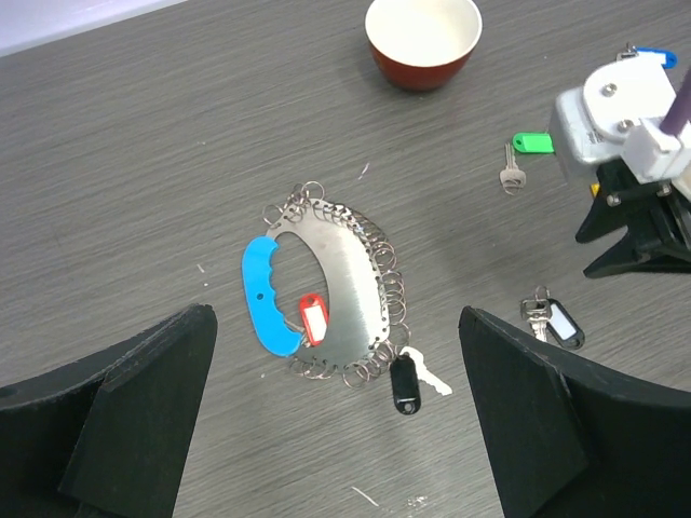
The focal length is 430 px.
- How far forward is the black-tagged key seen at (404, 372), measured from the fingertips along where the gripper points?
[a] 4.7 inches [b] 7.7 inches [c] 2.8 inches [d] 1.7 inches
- [c] 2.8 inches
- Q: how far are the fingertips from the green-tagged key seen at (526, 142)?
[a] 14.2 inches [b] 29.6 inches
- [a] 14.2 inches
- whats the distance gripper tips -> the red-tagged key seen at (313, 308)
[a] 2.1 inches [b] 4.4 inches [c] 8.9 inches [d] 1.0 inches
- [c] 8.9 inches
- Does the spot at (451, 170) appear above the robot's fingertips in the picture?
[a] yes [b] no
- [a] yes
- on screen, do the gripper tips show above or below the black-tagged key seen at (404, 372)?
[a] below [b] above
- [b] above
